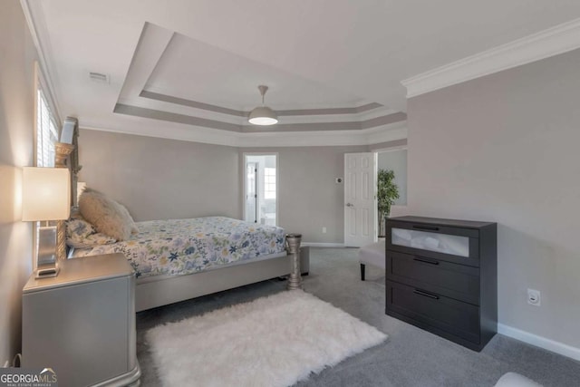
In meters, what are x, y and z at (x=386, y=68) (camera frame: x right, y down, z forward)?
(0.95, -1.23, 2.63)

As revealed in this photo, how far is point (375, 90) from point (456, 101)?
3.03 feet

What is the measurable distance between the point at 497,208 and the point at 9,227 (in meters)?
3.40

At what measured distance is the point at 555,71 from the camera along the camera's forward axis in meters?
2.03

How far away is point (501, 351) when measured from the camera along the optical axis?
2.04 meters

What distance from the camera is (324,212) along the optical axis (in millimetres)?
5629

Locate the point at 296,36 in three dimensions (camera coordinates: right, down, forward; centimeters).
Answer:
(5, -123, 210)

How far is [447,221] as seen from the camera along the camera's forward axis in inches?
92.7

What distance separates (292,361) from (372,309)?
1188 mm

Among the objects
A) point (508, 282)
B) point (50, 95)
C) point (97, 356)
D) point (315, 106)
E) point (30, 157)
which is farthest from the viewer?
point (315, 106)

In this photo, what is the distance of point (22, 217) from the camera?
4.93ft

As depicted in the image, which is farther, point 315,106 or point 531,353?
point 315,106

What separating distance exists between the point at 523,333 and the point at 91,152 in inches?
222

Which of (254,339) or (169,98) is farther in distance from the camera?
(169,98)

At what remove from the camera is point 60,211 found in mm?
1570

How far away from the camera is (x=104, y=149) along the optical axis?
4.24m

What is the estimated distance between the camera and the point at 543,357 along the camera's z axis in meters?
1.96

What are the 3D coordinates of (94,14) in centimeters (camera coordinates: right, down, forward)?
(-135, -124, 184)

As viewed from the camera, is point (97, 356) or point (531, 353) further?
point (531, 353)

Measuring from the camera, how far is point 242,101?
492cm

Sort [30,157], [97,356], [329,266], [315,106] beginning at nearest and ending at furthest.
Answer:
[97,356], [30,157], [329,266], [315,106]

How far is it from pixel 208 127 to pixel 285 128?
1531 millimetres

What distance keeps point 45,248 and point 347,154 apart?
191 inches
